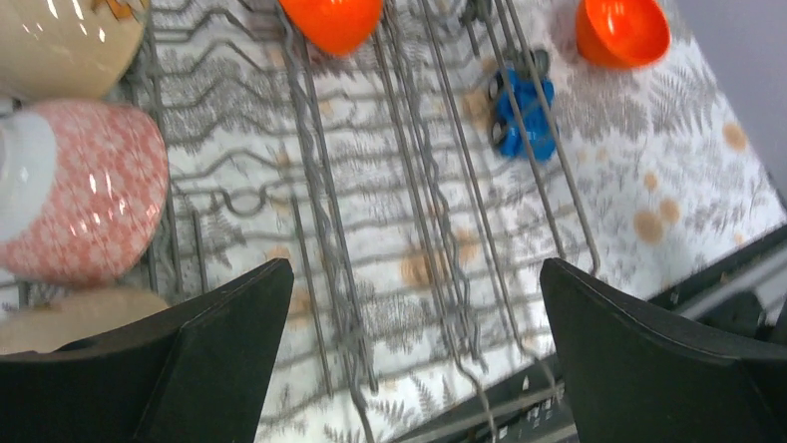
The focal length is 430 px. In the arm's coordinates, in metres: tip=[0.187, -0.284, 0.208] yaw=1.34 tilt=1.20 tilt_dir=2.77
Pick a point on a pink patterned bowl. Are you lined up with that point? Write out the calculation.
Pink patterned bowl: at (83, 156)
Where the gripper would land, going straight down: (330, 304)
Offset right in the image ≈ -0.142 m
Offset up in the image ≈ 0.061 m
Image right, in the arm's axes = (cos(yaw), sin(yaw)) = (cos(1.34), sin(1.34)) = (0.229, 0.973)
Image up, in the arm's axes = (-sin(yaw), cos(yaw)) = (-0.973, 0.229)
Move = offset right × image right + offset up × image up = -0.142 × (0.229, 0.973) + 0.061 × (-0.973, 0.229) = (-0.092, -0.124) m
Target = tip + move = (0.187, -0.284) + (-0.092, -0.124) = (0.095, -0.408) m
Length of the move = √((-0.092)² + (-0.124)²) = 0.154 m
Lined up (within 0.02 m)? 0.154 ≥ 0.02, so no
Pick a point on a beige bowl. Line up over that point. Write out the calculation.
Beige bowl: at (75, 6)
Where the gripper would land, going straight down: (330, 304)
Offset right in the image ≈ -0.165 m
Offset up in the image ≈ 0.149 m
Image right, in the arm's axes = (cos(yaw), sin(yaw)) = (cos(1.34), sin(1.34)) = (0.229, 0.973)
Image up, in the arm's axes = (-sin(yaw), cos(yaw)) = (-0.973, 0.229)
Move = offset right × image right + offset up × image up = -0.165 × (0.229, 0.973) + 0.149 × (-0.973, 0.229) = (-0.183, -0.126) m
Target = tip + move = (0.187, -0.284) + (-0.183, -0.126) = (0.004, -0.410) m
Length of the move = √((-0.183)² + (-0.126)²) = 0.222 m
Lined up to begin with (within 0.02 m)? 0.222 ≥ 0.02, so no
